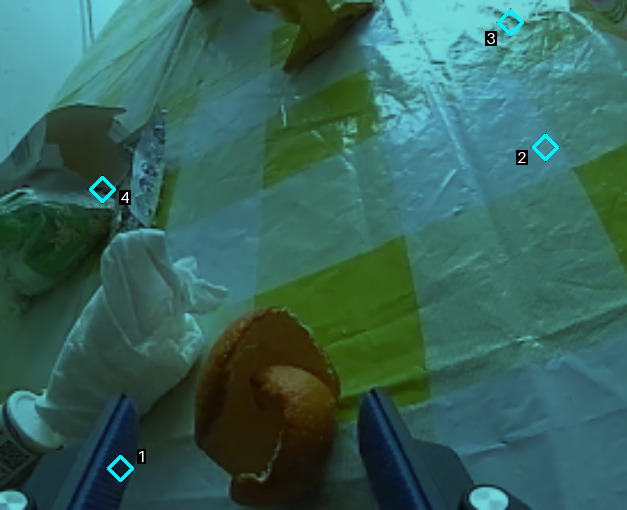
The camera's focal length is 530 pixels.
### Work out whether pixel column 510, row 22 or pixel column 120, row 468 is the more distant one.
pixel column 510, row 22

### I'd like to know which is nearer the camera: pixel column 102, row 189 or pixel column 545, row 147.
The closer one is pixel column 545, row 147.

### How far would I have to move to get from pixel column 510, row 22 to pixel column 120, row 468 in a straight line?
Approximately 0.221 metres.

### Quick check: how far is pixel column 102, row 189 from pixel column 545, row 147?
Close to 0.248 metres.

